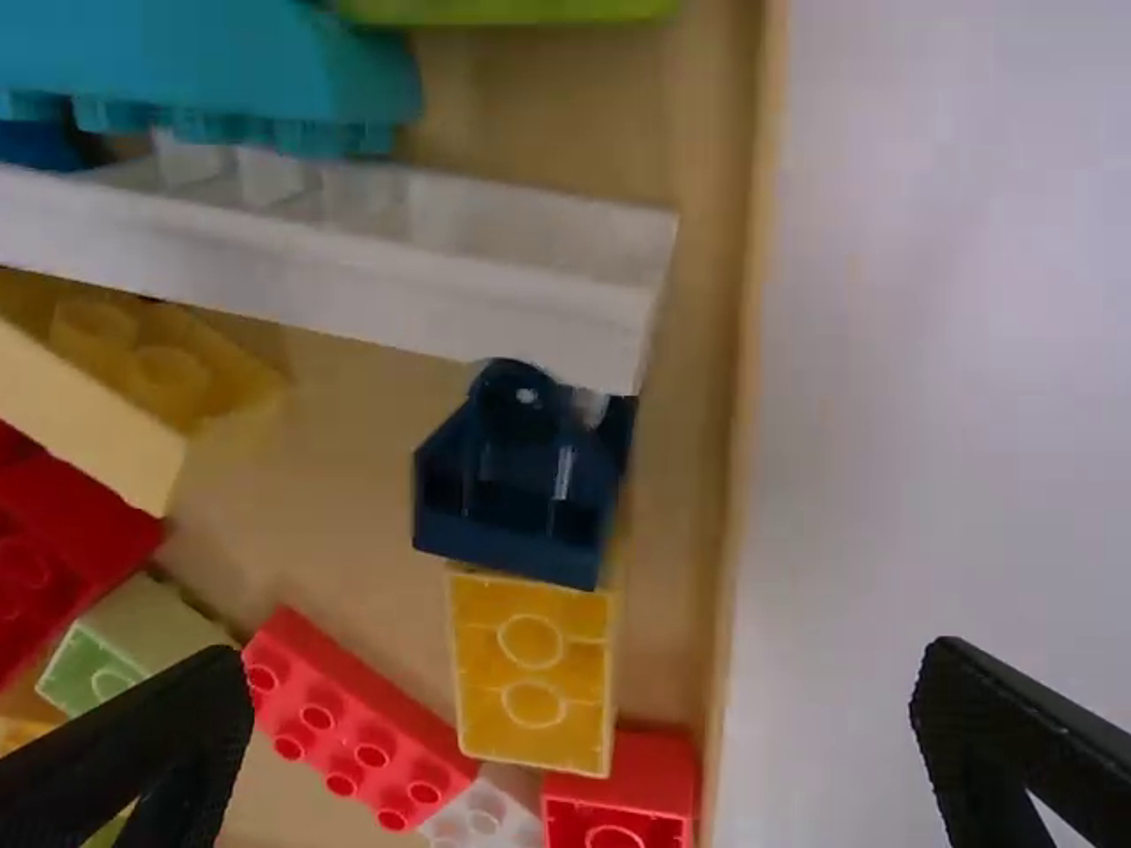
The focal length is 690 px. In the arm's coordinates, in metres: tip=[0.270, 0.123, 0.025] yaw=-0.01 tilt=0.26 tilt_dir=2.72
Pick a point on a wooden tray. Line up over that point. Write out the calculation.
Wooden tray: at (734, 514)
Spot straight below the gripper: (625, 560)
Error right in the picture ~ 0.018 m
Error up in the picture ~ 0.001 m
Picture right, in the arm's axes = (cos(yaw), sin(yaw)) = (cos(-0.01), sin(-0.01)) = (1.000, -0.010)
Picture up, in the arm's axes = (-sin(yaw), cos(yaw)) = (0.010, 1.000)
Move = error right * picture right + error up * picture up = 0.018 * (1.000, -0.010) + 0.001 * (0.010, 1.000) = (0.018, 0.001) m
New position = tip + move = (0.270, 0.123) + (0.018, 0.001) = (0.288, 0.124) m
Length of the move = sqrt(0.018**2 + 0.001**2) = 0.018 m
Lined up before moving (within 0.02 m)? 0.018 < 0.02, so yes
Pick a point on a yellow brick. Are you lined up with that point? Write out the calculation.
Yellow brick: at (532, 681)
Spot straight below the gripper: (625, 560)
Error right in the picture ~ -0.018 m
Error up in the picture ~ -0.029 m
Picture right, in the arm's axes = (cos(yaw), sin(yaw)) = (cos(-0.01), sin(-0.01)) = (1.000, -0.010)
Picture up, in the arm's axes = (-sin(yaw), cos(yaw)) = (0.010, 1.000)
Move = error right * picture right + error up * picture up = -0.018 * (1.000, -0.010) + (-0.029) * (0.010, 1.000) = (-0.018, -0.029) m
New position = tip + move = (0.270, 0.123) + (-0.018, -0.029) = (0.252, 0.094) m
Length of the move = sqrt((-0.018)**2 + (-0.029)**2) = 0.034 m
Lined up (within 0.02 m)? 0.034 >= 0.02, so no
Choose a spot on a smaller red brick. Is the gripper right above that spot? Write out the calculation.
Smaller red brick: at (621, 794)
Spot straight below the gripper: (625, 560)
Error right in the picture ~ 0.000 m
Error up in the picture ~ -0.060 m
Picture right, in the arm's axes = (cos(yaw), sin(yaw)) = (cos(-0.01), sin(-0.01)) = (1.000, -0.010)
Picture up, in the arm's axes = (-sin(yaw), cos(yaw)) = (0.010, 1.000)
Move = error right * picture right + error up * picture up = 0.000 * (1.000, -0.010) + (-0.060) * (0.010, 1.000) = (-0.001, -0.060) m
New position = tip + move = (0.270, 0.123) + (-0.001, -0.060) = (0.269, 0.063) m
Length of the move = sqrt((-0.001)**2 + (-0.060)**2) = 0.060 m
Lined up (within 0.02 m)? 0.060 >= 0.02, so no
